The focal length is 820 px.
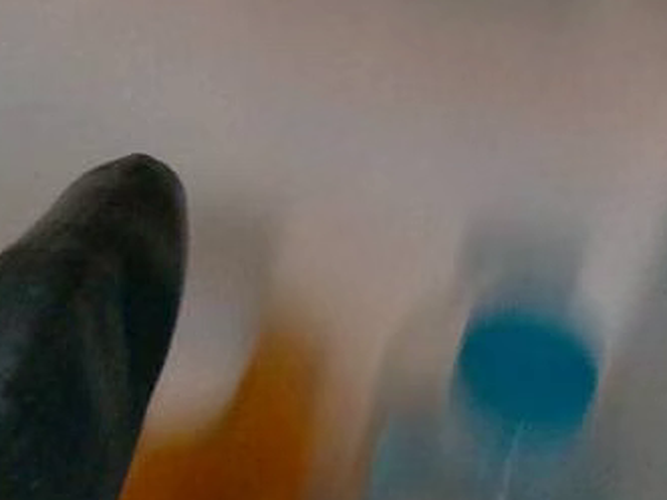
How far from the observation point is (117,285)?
7.8cm

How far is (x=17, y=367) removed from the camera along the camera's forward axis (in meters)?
0.06

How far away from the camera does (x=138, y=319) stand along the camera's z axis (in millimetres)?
83

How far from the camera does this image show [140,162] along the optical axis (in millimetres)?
98

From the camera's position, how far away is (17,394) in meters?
0.06

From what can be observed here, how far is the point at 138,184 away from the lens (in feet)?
0.30

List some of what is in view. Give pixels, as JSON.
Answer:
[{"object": "blue-capped bottle", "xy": [520, 373]}]

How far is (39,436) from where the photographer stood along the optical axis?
0.06 meters

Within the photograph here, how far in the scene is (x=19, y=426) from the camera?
61mm
